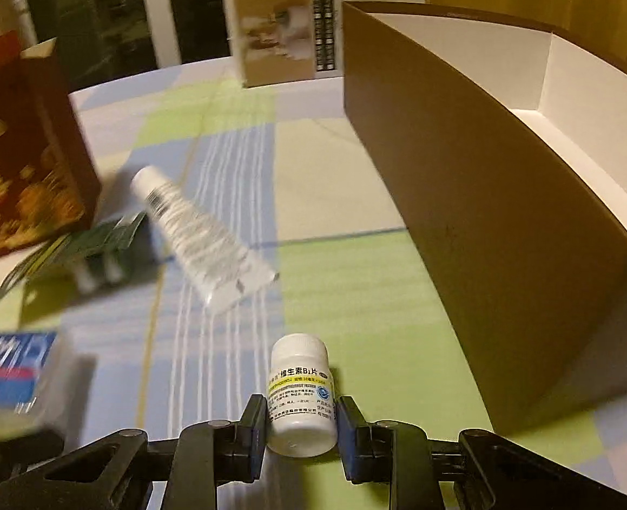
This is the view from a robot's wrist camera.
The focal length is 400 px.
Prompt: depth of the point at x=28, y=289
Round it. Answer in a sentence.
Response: The depth of the point at x=28, y=289 is 25 cm.

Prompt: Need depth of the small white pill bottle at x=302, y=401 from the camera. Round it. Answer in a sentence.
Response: From the viewpoint of this photo, the small white pill bottle at x=302, y=401 is 13 cm away.

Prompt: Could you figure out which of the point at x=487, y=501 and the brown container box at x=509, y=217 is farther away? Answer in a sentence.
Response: Between the point at x=487, y=501 and the brown container box at x=509, y=217, the more distant from the lens is the brown container box at x=509, y=217.

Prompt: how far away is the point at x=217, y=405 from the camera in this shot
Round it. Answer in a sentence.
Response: Relative to the camera, the point at x=217, y=405 sits at a depth of 18 cm.

